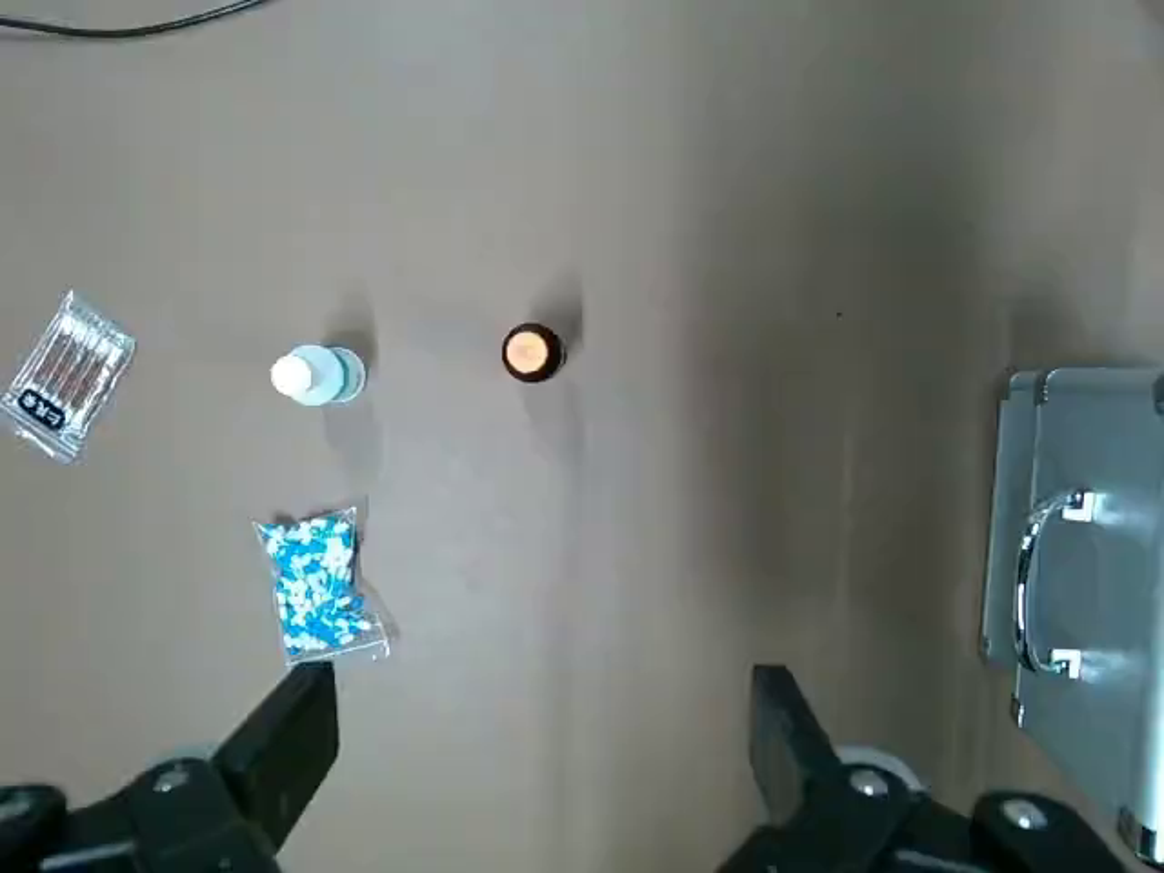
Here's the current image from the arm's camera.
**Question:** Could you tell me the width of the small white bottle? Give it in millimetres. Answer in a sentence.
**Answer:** The span of the small white bottle from edge to edge is 44 millimetres.

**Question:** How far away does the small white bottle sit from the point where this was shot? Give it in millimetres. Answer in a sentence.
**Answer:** The small white bottle is at a depth of 512 millimetres.

